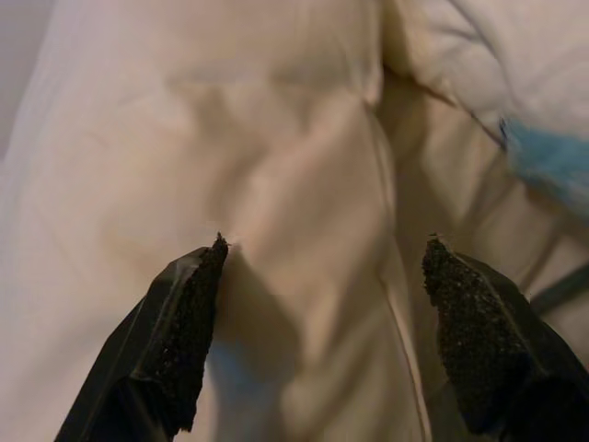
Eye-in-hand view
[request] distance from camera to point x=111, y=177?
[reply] It's roughly 0.131 m from the lens.
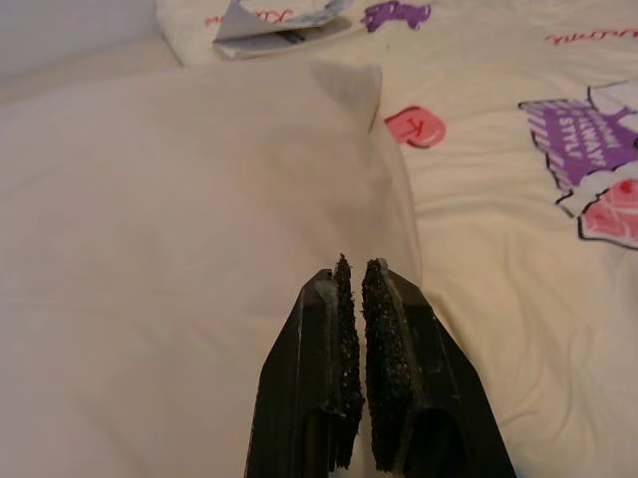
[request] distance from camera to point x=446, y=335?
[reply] It's roughly 0.078 m from the lens.
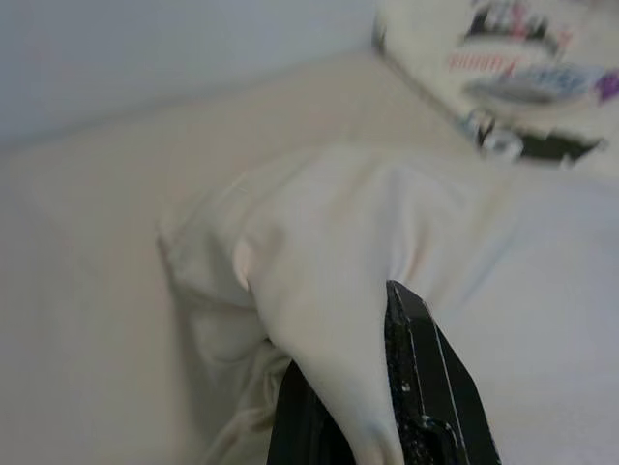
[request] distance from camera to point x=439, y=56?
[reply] It's roughly 0.811 m from the lens.
